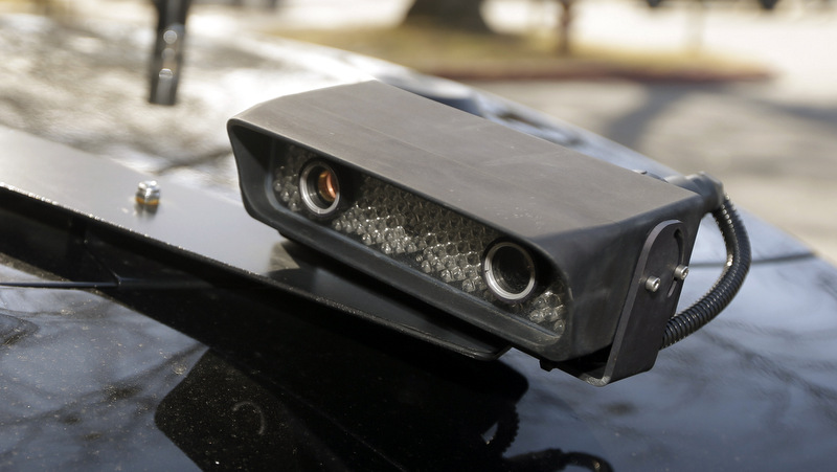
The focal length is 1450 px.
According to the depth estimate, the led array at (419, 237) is 598 mm from the camera.
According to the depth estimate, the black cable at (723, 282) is 657 mm from the camera.
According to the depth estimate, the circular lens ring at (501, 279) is 576 mm from the camera.
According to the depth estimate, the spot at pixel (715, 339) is 720 mm from the camera.
